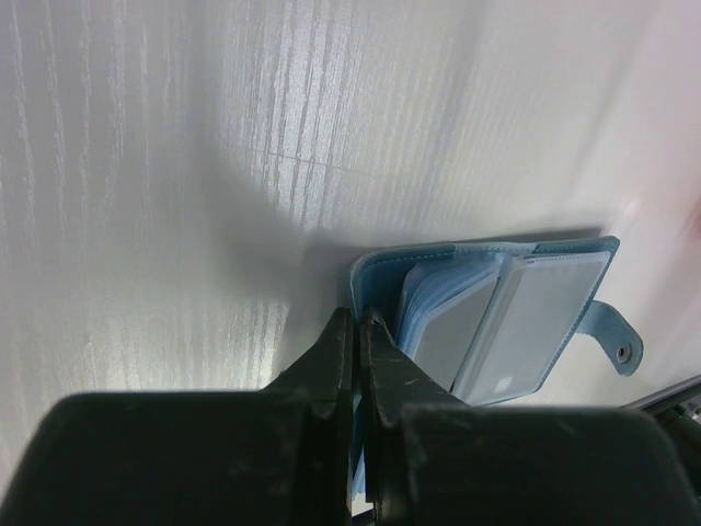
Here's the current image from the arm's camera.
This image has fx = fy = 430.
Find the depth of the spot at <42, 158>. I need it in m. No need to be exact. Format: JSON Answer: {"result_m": 0.09}
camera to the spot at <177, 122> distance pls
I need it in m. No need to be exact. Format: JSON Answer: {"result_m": 0.10}
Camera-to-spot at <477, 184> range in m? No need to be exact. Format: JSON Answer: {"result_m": 0.15}
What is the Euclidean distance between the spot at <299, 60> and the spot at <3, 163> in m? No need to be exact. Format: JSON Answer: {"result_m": 0.07}
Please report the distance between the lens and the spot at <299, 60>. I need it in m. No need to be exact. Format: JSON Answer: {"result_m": 0.10}
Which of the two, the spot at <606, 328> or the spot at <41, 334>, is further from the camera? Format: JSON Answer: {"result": "spot at <606, 328>"}
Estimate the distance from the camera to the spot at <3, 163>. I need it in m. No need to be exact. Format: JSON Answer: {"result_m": 0.09}
